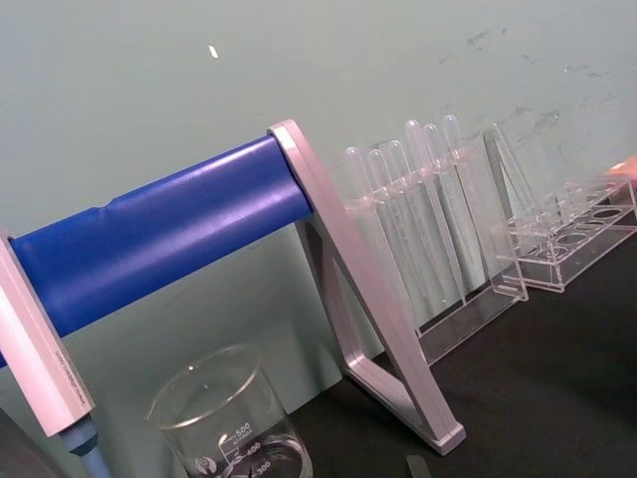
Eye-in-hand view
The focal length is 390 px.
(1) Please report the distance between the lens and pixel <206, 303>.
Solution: Roughly 43.3 cm.
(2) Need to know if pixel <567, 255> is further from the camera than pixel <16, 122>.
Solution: Yes.
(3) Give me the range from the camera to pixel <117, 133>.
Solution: Roughly 40.4 cm.
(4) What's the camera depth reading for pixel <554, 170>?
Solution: Roughly 64.1 cm.
